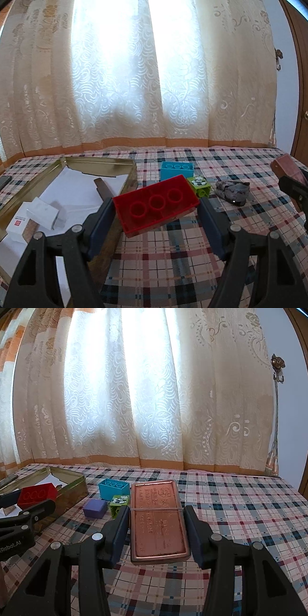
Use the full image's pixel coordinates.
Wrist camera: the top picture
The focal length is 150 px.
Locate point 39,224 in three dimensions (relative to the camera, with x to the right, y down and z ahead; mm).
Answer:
(-192, 113, 162)

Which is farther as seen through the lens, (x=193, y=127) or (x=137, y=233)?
(x=193, y=127)

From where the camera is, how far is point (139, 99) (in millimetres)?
399

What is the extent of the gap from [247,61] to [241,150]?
325mm

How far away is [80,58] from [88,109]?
167 millimetres

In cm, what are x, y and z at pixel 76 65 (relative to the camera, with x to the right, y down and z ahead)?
(-22.3, -25.9, 32.0)

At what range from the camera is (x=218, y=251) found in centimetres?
6.3

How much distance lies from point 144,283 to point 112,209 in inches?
3.96

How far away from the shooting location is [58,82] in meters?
0.336

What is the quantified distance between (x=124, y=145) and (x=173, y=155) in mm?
166

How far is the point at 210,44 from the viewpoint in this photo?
33.7 cm

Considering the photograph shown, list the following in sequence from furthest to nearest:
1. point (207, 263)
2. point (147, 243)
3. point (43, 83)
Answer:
point (43, 83) > point (147, 243) > point (207, 263)

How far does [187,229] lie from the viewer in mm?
184

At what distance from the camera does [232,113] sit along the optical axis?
16.88 inches

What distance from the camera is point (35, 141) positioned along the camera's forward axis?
0.422 metres

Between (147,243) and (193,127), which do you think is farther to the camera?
(193,127)

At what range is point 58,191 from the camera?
0.803 ft
